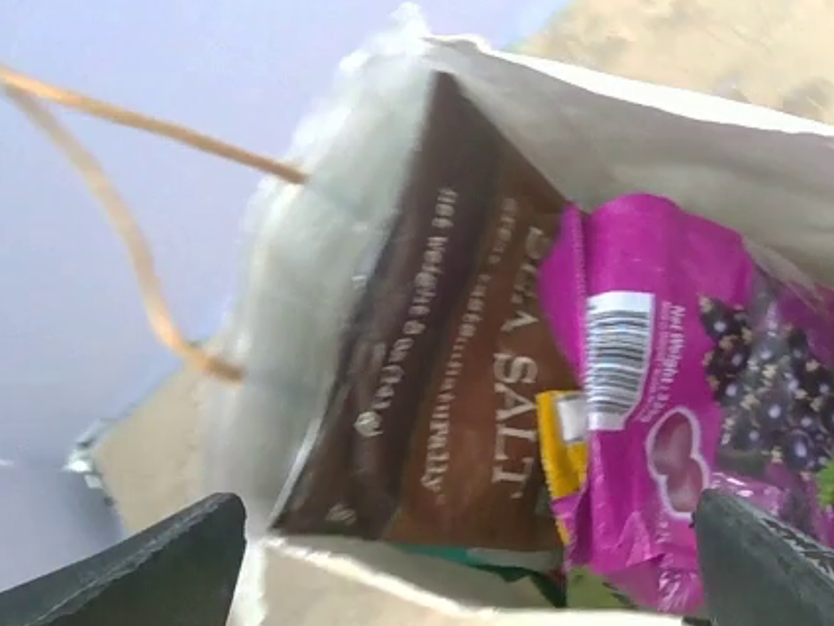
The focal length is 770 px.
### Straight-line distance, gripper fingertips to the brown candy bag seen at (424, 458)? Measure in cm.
roughly 14.4 cm

